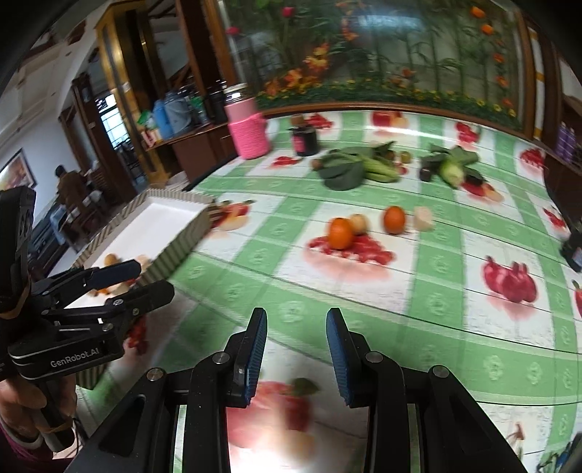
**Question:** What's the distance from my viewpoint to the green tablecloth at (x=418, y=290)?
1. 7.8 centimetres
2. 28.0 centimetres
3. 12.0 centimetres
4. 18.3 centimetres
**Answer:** 4. 18.3 centimetres

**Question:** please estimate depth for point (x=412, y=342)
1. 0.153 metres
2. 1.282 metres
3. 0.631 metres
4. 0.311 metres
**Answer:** 1. 0.153 metres

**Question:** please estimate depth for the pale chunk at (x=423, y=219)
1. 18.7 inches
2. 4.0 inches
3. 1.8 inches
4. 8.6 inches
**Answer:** 4. 8.6 inches

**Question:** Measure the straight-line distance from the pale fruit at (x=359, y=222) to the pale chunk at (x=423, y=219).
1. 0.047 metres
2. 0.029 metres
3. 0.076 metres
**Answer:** 3. 0.076 metres

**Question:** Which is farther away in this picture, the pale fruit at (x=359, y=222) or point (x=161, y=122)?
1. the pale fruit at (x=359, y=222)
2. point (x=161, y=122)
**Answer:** 2. point (x=161, y=122)

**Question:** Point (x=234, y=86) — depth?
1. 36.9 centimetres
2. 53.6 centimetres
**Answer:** 1. 36.9 centimetres

